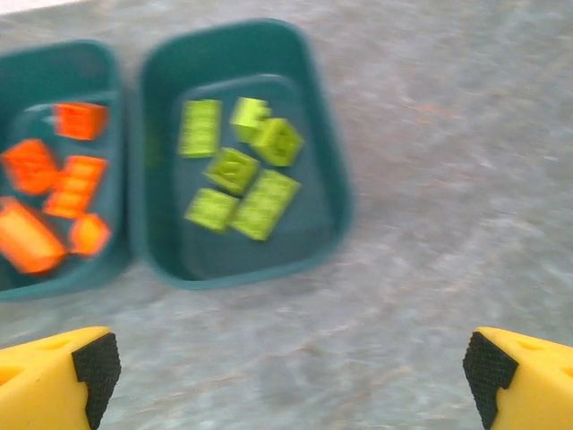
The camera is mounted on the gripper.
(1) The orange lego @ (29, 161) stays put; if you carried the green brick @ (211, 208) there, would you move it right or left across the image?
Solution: left
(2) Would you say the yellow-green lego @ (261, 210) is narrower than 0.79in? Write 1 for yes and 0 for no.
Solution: 0
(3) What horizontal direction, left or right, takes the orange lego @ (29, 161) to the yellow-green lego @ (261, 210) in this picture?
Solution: right
